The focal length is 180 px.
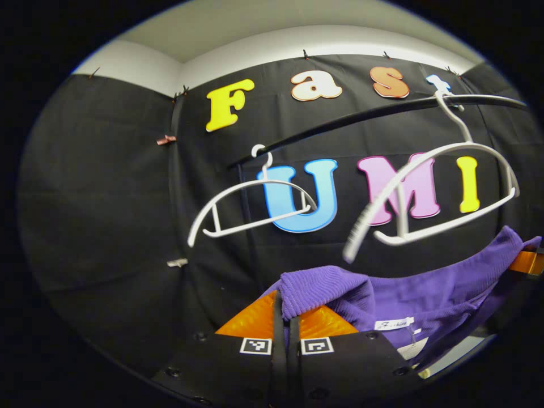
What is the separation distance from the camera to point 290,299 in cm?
10.6

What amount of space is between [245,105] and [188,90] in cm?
48.4

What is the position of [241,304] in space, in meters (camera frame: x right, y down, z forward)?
(-0.173, 0.605, 0.822)

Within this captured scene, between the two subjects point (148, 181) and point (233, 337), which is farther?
point (148, 181)

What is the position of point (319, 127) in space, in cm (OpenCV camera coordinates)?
(7.7, -14.6, 27.0)

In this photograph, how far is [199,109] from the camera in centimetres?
80.9

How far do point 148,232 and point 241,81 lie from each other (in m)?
0.970

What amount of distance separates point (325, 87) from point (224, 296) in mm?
1293

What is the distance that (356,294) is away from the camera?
140 millimetres

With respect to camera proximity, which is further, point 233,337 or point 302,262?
point 302,262

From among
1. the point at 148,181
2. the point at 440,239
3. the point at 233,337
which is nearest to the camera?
the point at 233,337

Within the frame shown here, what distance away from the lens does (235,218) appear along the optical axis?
79.8cm

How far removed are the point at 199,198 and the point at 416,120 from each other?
43.90 inches

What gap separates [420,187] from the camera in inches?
21.36

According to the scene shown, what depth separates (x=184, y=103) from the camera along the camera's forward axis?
83.5cm

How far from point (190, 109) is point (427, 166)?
4.020 feet

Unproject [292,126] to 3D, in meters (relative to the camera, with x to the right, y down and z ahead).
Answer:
(0.083, -0.378, 0.706)

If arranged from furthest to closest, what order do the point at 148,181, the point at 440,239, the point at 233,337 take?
the point at 148,181 → the point at 440,239 → the point at 233,337

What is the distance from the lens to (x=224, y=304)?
2.738ft

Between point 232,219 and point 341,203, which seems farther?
point 232,219

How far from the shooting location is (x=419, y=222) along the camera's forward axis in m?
0.558

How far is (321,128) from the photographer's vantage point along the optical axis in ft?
0.890

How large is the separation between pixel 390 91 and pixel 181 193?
119.0 centimetres
